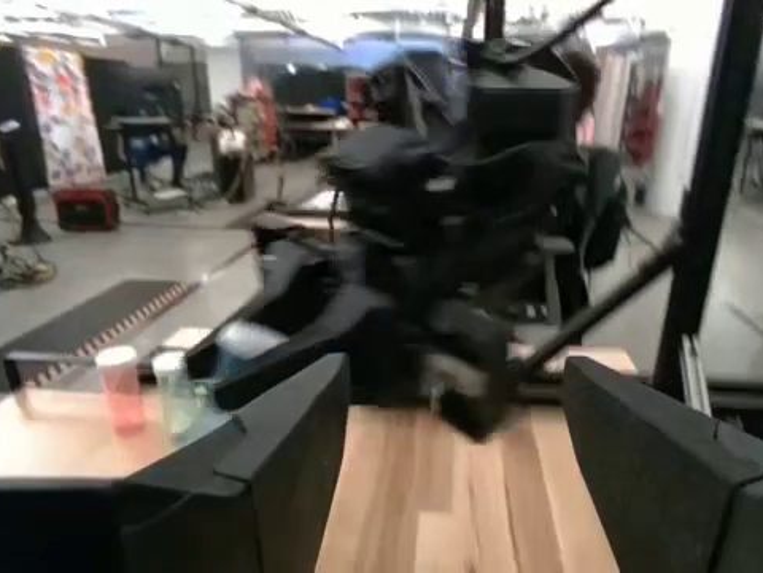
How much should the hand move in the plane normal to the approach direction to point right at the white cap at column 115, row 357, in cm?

left 23.5 and down 11.9

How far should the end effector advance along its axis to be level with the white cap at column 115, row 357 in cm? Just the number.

24.0

